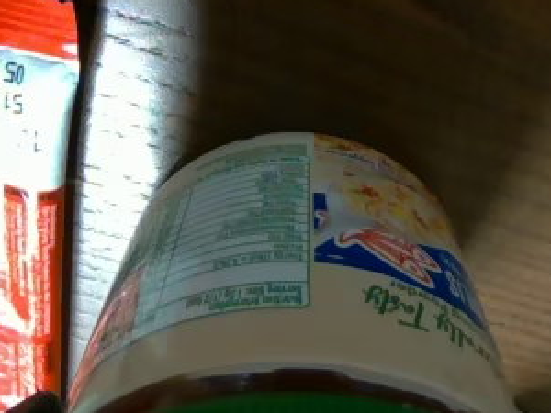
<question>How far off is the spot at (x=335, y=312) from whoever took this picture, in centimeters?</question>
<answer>7.0cm.</answer>
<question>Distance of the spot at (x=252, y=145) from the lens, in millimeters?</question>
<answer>107mm.</answer>
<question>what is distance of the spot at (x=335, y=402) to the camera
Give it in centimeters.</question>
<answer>6.0cm.</answer>
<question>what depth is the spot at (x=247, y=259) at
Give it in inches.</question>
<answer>3.1in.</answer>
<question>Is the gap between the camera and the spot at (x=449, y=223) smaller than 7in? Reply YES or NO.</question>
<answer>YES.</answer>
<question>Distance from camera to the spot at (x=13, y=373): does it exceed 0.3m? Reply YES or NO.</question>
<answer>NO.</answer>
